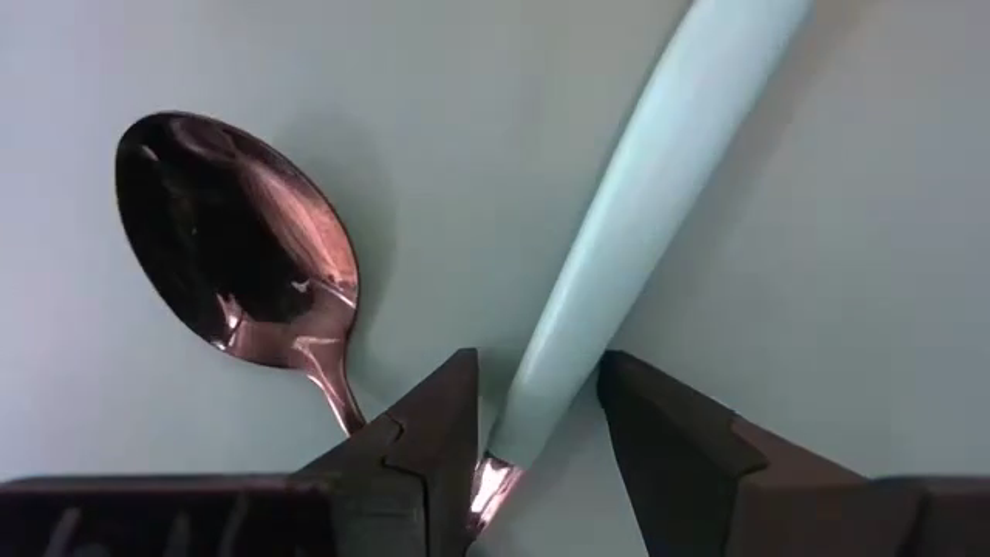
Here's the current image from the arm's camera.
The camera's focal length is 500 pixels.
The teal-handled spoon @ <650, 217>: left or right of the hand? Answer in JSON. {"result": "right"}
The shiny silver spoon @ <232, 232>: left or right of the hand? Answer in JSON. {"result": "left"}
